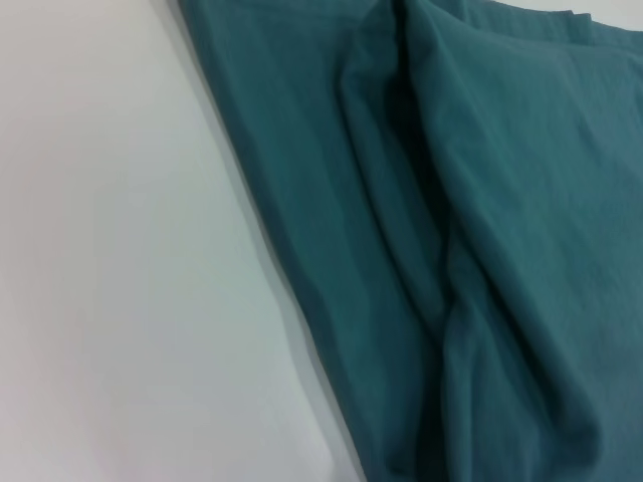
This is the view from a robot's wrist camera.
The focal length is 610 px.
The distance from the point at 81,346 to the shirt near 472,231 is 16.1 cm.
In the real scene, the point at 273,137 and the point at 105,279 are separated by 9.1 cm, point to point.
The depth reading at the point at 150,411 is 17.0 cm.
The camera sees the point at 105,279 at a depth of 17.4 cm.
